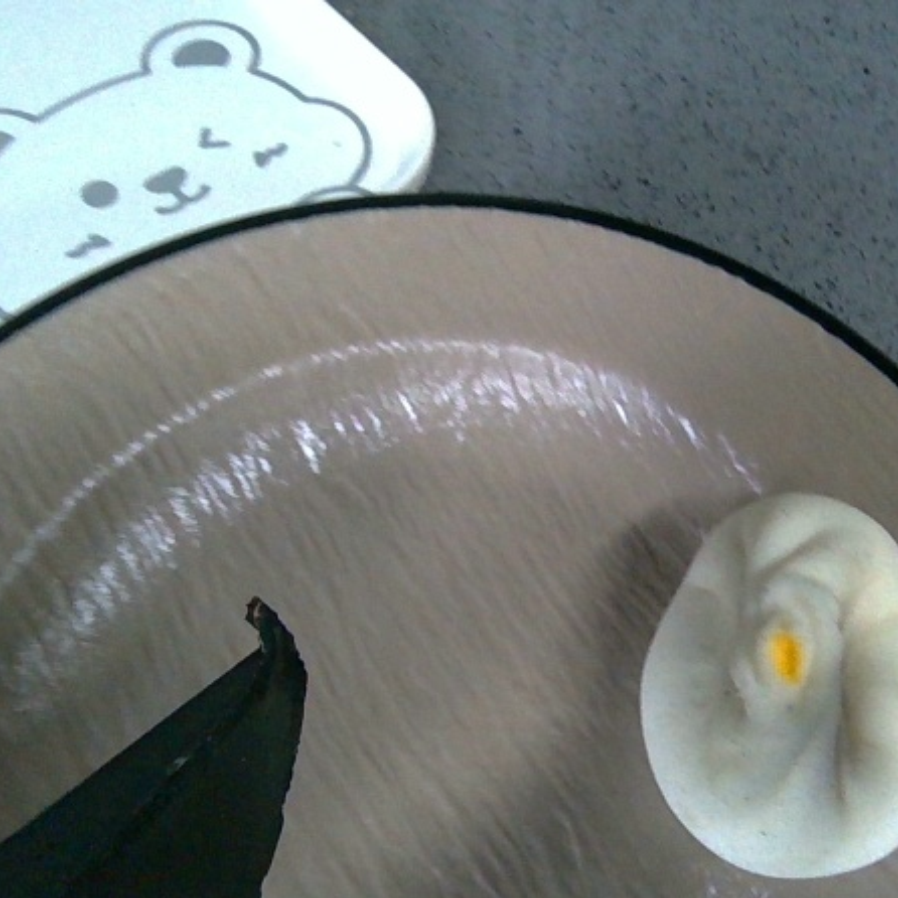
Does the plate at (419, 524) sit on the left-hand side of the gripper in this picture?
Yes.
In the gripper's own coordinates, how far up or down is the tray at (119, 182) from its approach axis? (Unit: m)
Shift 0.033 metres up.
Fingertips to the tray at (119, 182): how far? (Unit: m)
Distance is 0.215 metres.
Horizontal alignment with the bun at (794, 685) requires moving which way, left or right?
Right, that's it.
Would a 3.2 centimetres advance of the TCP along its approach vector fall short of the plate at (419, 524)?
Yes.
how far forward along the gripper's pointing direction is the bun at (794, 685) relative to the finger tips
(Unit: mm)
Roughly 14 millimetres.
